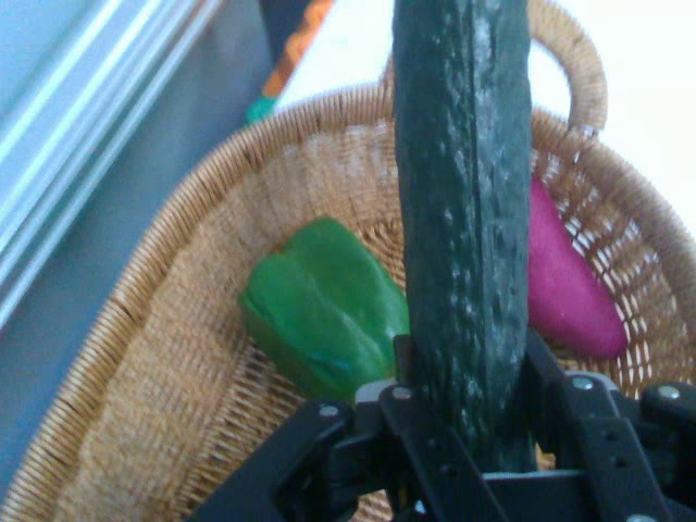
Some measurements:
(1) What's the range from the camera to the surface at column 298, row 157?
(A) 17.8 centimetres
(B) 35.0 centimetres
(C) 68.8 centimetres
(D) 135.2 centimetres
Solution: B
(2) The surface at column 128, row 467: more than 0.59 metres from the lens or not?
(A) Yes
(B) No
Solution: B
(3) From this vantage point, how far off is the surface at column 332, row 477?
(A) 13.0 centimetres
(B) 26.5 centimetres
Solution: A
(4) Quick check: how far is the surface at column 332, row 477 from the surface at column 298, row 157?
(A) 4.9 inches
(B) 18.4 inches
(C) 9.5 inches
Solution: C
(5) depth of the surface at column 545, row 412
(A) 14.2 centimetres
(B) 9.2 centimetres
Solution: A
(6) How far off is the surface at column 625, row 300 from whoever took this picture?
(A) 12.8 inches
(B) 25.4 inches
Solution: A
